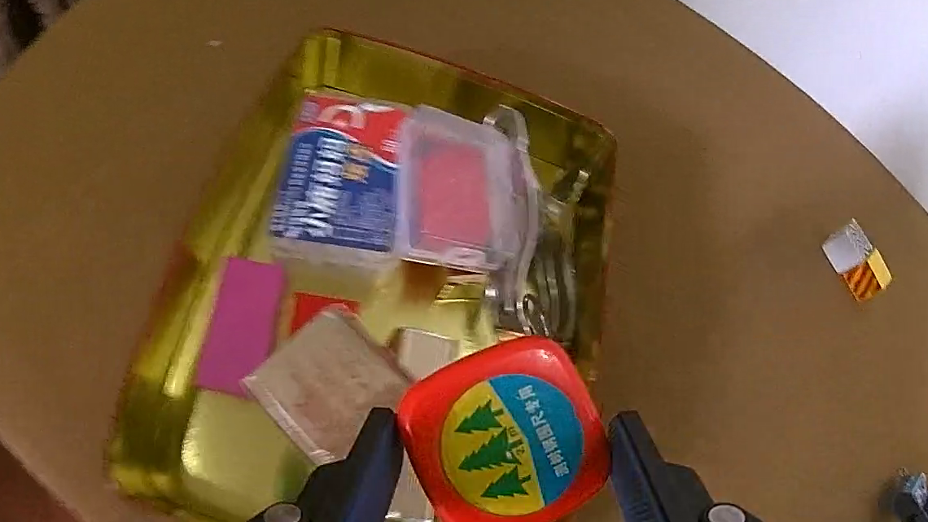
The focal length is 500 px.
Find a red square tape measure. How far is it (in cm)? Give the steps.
Position in the image: (505, 444)
Edges: (419, 482), (593, 400)
Size in pixels = √((593 - 419)² + (482 - 400)²) = 192 px
Physical size ≈ 4.5 cm
Distance from the camera = focal length · physical size / size in pixels = 500 · 4.5 / 192 = 11.7 cm
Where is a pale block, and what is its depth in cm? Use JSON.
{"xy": [326, 383], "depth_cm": 15.4}
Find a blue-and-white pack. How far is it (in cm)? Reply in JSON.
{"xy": [338, 203], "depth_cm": 21.1}
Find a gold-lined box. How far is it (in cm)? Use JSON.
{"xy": [228, 456], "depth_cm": 19.4}
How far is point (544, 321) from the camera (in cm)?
23.2
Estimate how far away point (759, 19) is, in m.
0.42
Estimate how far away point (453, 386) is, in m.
0.11
